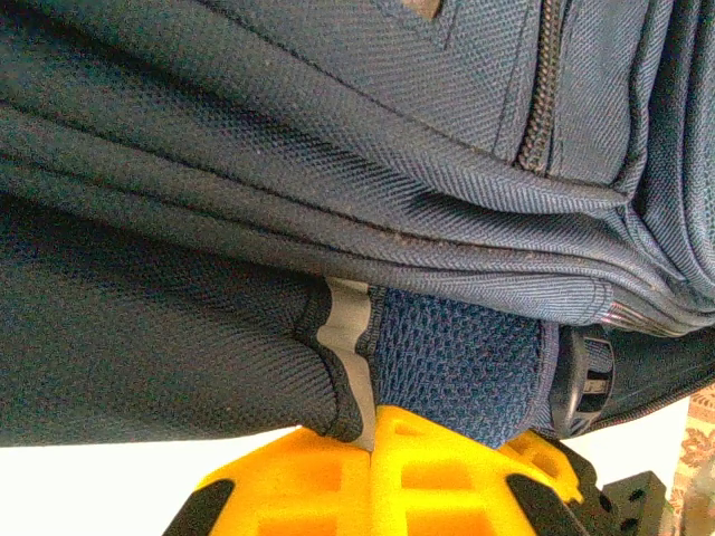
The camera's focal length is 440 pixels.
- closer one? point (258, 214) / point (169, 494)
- Should be point (258, 214).
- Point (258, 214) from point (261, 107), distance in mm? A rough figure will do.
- Around 17 millimetres, point to point.
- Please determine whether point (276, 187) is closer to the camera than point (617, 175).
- Yes
